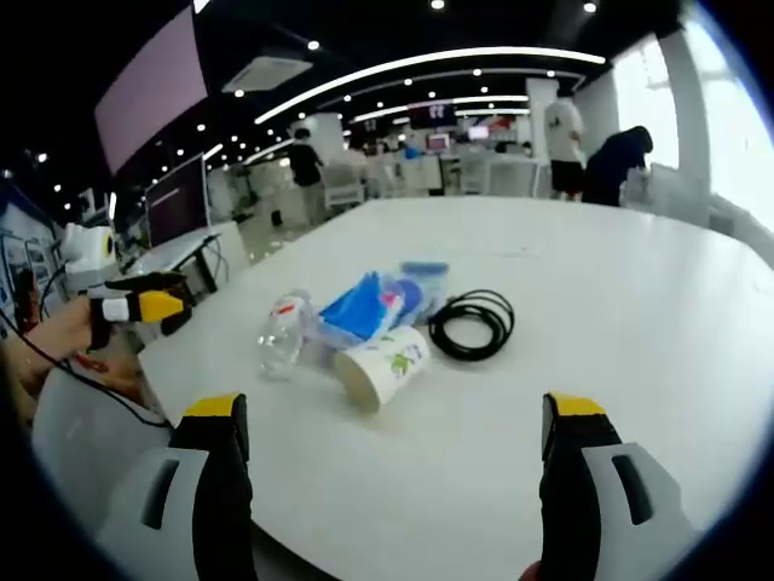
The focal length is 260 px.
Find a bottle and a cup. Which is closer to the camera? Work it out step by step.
Bottle: at (281, 338), depth ≈ 30.6 cm
Cup: at (380, 366), depth ≈ 21.6 cm
Depths: 21.6 < 30.6
Closer: cup
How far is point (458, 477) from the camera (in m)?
0.160
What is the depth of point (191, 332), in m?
0.411
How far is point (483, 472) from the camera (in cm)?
15.8
